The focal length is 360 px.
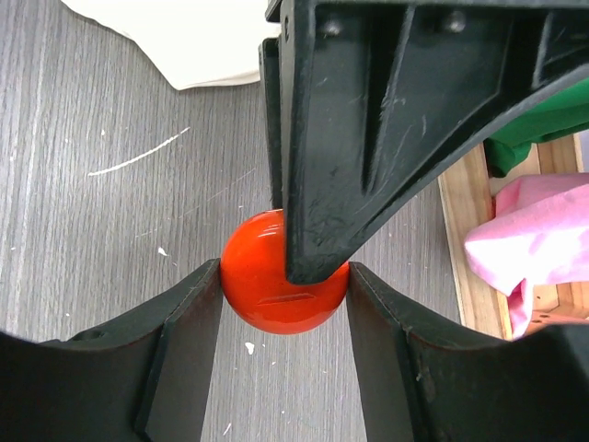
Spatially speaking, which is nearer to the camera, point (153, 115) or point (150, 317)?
point (150, 317)

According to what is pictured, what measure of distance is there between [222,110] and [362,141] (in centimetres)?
21.9

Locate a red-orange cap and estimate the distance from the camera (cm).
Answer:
(263, 294), 12.8 cm

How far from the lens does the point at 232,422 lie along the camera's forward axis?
289 millimetres

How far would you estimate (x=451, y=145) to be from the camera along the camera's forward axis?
10.1 cm

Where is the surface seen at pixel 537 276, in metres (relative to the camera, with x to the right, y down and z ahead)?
(0.313, 0.065, 0.451)

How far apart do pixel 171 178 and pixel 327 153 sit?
7.89 inches

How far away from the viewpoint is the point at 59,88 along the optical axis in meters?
0.237

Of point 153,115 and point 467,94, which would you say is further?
point 153,115

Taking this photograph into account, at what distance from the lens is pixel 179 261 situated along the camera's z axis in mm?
272

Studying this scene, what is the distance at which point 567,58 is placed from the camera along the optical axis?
91 millimetres

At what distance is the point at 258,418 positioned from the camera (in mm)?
300

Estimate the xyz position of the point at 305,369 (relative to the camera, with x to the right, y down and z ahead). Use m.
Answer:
(0.014, 0.130, 0.324)

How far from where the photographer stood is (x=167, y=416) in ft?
0.265

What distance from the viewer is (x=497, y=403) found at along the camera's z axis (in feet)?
0.155

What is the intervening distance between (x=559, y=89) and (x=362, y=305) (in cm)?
7.9

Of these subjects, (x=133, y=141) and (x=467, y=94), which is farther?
(x=133, y=141)

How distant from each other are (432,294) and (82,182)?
361 mm
